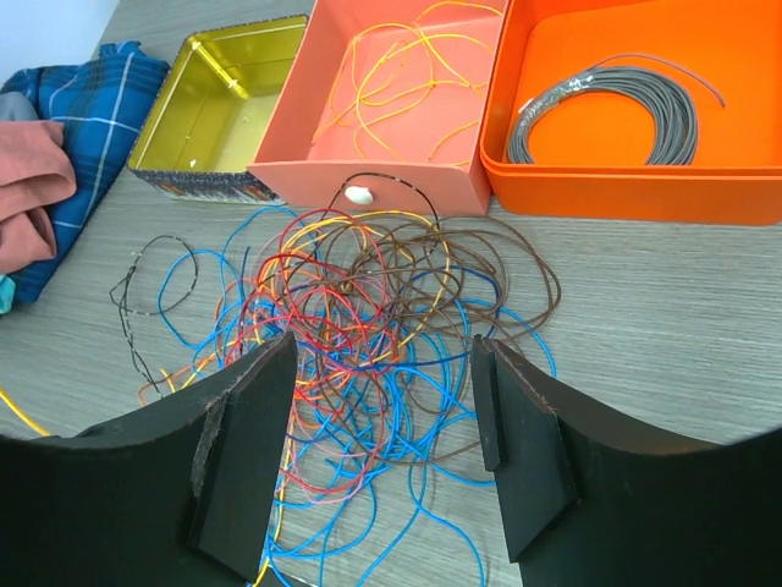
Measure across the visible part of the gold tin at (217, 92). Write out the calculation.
Actual size ≈ 18.3 cm
Edges: (201, 200), (227, 27)
Size in pixels = √((227 − 201)² + (200 − 27)²) = 175 px
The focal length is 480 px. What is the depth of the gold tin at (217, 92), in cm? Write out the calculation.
Depth = focal length × actual size ÷ size in pixels = 480 × 18.3 ÷ 175 = 50.2 cm
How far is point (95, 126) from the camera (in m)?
0.540
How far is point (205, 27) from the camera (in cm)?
59.8
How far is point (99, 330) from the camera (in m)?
0.479
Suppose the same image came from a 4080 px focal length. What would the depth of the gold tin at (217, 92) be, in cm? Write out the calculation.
Depth = focal length × actual size ÷ size in pixels = 4080 × 18.3 ÷ 175 = 426.7 cm
